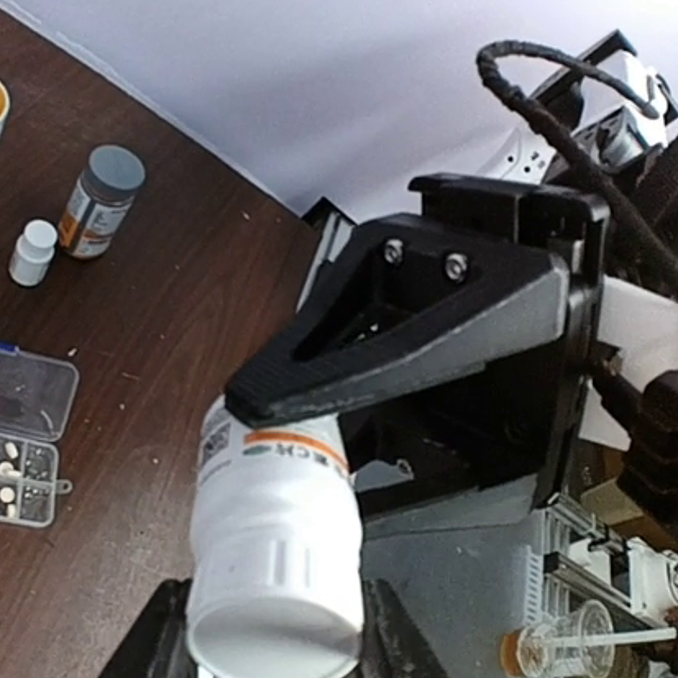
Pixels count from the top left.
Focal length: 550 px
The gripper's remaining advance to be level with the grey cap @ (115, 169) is 0.39 m.
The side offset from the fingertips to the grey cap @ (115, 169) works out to 0.13 m to the left.
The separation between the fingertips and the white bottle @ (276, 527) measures 0.02 m.
